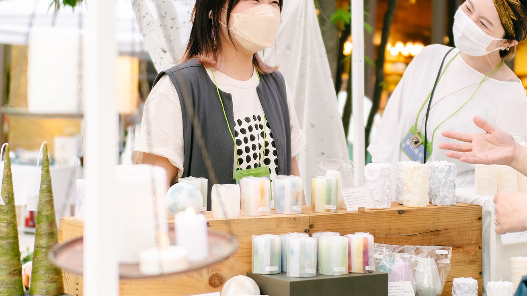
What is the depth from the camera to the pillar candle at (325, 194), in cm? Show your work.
Opposite edges: (324, 176), (324, 212)
Physical size across the view ≈ 11.1 cm
Size in the image = 212 - 176 = 36 px
Focal length ≈ 700 px
Depth = focal length · physical size / size in the image = 700 · 11.1 / 36 = 215.8 cm
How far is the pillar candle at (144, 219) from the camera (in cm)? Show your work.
Opposite edges: (136, 164), (138, 263)
Physical size across the view ≈ 13.8 cm
Size in the image = √((138 - 136)² + (263 - 164)²) = 99 px
Depth = focal length · physical size / size in the image = 700 · 13.8 / 99 = 97.6 cm
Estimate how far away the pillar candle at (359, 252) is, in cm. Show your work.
Opposite edges: (359, 232), (359, 272)
Physical size across the view ≈ 11.1 cm
Size in the image = 272 - 232 = 40 px
Depth = focal length · physical size / size in the image = 700 · 11.1 / 40 = 194.2 cm
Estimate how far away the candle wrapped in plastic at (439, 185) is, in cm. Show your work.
Opposite edges: (441, 160), (441, 205)
Physical size across the view ≈ 15.3 cm
Size in the image = 205 - 160 = 45 px
Depth = focal length · physical size / size in the image = 700 · 15.3 / 45 = 238.0 cm
